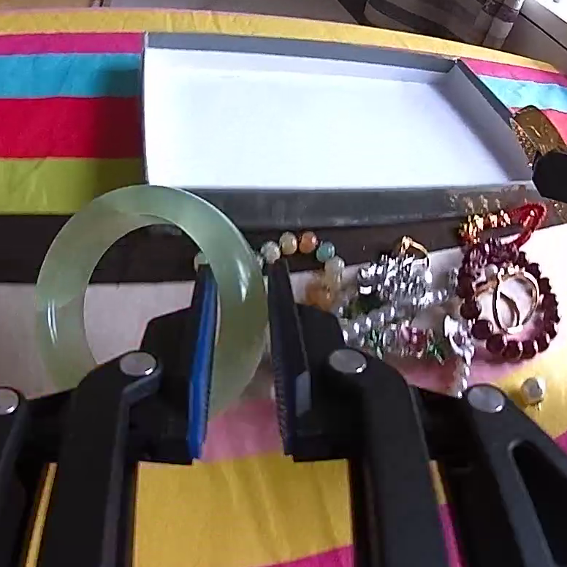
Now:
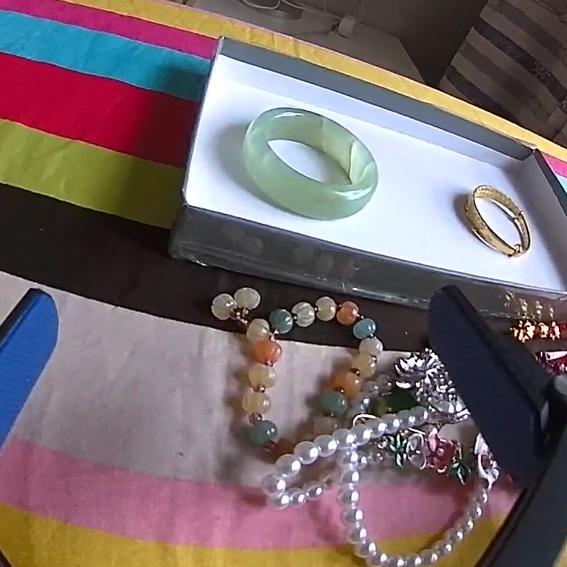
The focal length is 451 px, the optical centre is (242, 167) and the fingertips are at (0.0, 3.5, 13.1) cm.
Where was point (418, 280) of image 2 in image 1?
[365, 202]
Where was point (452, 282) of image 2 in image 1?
[396, 198]
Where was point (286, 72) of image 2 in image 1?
[212, 48]
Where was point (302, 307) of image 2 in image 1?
[268, 246]
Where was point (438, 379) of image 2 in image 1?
[397, 279]
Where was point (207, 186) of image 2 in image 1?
[165, 167]
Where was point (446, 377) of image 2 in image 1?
[405, 276]
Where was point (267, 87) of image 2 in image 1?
[198, 64]
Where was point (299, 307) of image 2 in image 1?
[266, 247]
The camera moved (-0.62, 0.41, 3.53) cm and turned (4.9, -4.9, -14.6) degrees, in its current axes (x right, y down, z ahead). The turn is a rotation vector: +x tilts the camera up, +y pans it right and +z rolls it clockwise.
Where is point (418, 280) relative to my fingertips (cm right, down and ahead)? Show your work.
In image 1: (365, 202)
Lens distortion: too large to triangulate
Depth ≈ 18.8 cm
Right of the camera ≈ 7.9 cm
Down from the camera ≈ 5.1 cm
From the fingertips = (right, down, depth) - fingertips = (7.9, 5.1, 18.8) - (0.0, 3.5, 13.1) = (7.9, 1.6, 5.7) cm
Between the fingers? no
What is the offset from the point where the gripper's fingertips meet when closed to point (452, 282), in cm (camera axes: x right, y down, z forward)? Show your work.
In image 1: (396, 198)
Lens distortion: too large to triangulate
Depth ≈ 18.7 cm
Right of the camera ≈ 9.7 cm
Down from the camera ≈ 5.3 cm
From the fingertips = (right, down, depth) - fingertips = (9.7, 5.3, 18.7) - (0.0, 3.5, 13.1) = (9.7, 1.8, 5.6) cm
Between the fingers? no
